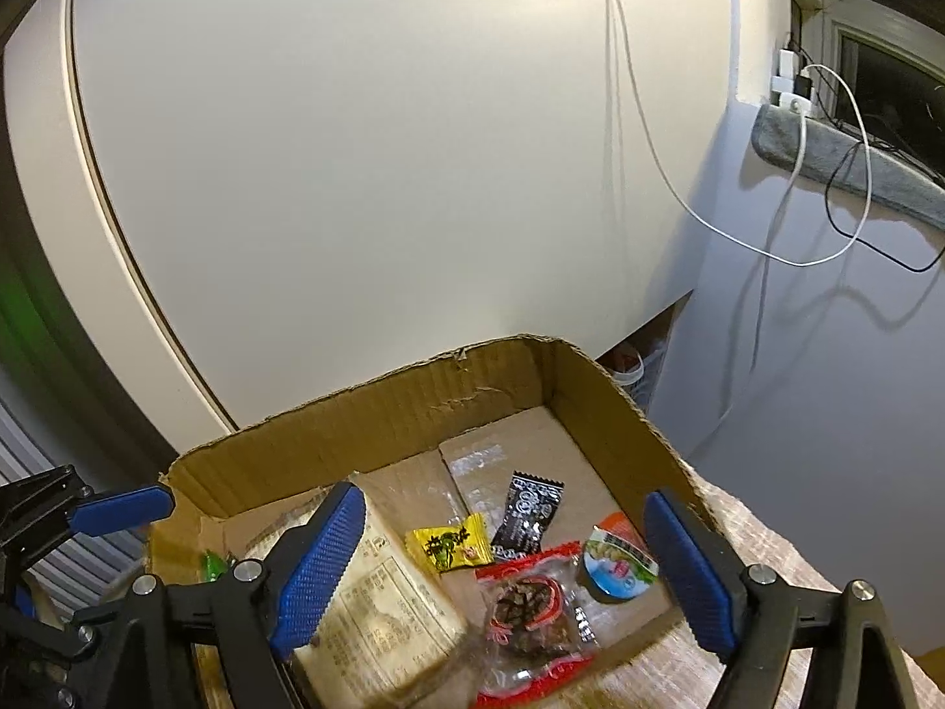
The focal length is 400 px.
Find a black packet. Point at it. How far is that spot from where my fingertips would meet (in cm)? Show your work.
Where the fingertips would meet: at (504, 494), depth: about 12.9 cm
Black packet: at (527, 511), depth: about 20.1 cm
Ahead = object depth - fingertip depth = 20.1 - 12.9 = 7.2 cm
Right of the fingertips: about 1.3 cm
Down from the fingertips: about 3.0 cm
Straight-line distance = sqrt(ahead^2 + right^2 + down^2) = sqrt(7.2^2 + 1.3^2 + 3.0^2) = 7.9 cm
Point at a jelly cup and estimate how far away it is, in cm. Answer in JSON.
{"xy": [618, 567], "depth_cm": 17.0}
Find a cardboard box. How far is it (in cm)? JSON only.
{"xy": [369, 421], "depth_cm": 22.2}
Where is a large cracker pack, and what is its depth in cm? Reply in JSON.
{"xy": [381, 616], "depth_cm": 13.9}
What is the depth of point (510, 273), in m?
0.319
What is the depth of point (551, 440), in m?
0.249
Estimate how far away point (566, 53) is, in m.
0.217
